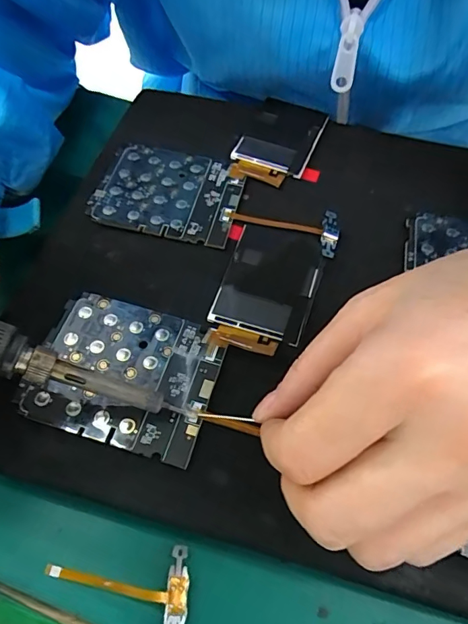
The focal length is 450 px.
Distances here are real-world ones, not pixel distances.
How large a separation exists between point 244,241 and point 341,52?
0.100m

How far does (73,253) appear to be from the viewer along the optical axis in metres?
0.231

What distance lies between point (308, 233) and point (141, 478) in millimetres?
142

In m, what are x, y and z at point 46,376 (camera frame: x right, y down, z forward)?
(-0.065, 0.022, 0.156)

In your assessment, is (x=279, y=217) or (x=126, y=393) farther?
(x=279, y=217)

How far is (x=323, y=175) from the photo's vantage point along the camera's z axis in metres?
0.264

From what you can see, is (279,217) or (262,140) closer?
(279,217)

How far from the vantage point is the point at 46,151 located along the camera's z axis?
0.809ft

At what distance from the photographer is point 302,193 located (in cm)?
25.3

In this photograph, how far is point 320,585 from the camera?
0.176 metres

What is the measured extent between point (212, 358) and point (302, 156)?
0.138 metres

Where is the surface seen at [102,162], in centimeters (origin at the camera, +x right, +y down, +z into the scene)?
(-7.7, -8.7, 26.3)

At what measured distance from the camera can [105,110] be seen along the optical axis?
32.5 centimetres

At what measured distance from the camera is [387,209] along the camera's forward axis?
0.832ft

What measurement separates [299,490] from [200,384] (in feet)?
0.227

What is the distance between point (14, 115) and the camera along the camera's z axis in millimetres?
221

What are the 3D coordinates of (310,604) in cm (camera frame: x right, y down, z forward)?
(3.0, 11.4, 17.3)

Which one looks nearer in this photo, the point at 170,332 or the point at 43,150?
the point at 170,332

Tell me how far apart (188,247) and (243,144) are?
0.085 m

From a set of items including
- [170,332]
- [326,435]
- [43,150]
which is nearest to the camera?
[326,435]

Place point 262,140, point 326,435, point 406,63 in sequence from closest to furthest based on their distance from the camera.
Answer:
point 326,435
point 406,63
point 262,140

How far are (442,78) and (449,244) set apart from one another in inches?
3.24

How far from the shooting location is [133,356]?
19.3cm
